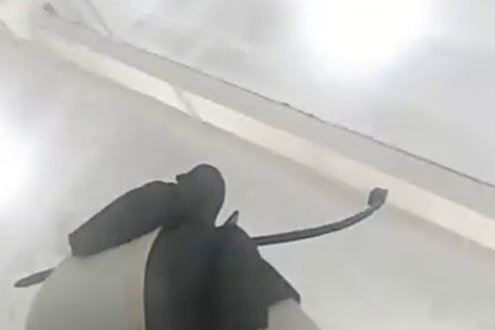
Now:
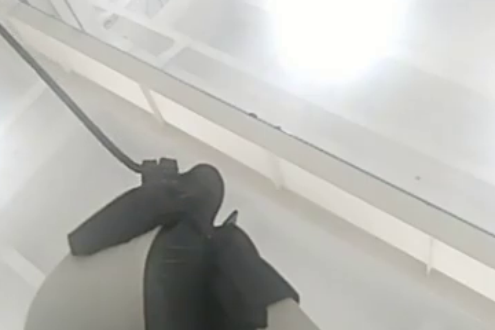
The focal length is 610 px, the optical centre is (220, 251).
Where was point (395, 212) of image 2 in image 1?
[439, 190]
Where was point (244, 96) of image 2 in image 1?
[276, 86]
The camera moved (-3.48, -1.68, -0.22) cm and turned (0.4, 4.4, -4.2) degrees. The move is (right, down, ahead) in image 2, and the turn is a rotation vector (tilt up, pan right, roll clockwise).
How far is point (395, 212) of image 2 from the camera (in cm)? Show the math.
Same point in image 1: (439, 190)
Lens distortion: small
Without the rotation = (439, 190) rotated by (-0.4, -4.4, 4.2) degrees = (391, 210)
Parallax in x = 391 - 395 = -4 px, too small to triangulate
Depth ~ 566.8 cm
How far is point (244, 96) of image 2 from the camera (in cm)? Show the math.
Same point in image 1: (276, 86)
Lens distortion: small
Without the rotation = (276, 86) rotated by (-0.4, -4.4, 4.2) degrees = (241, 94)
Parallax in x = 241 - 244 = -3 px, too small to triangulate
Depth ~ 708.8 cm
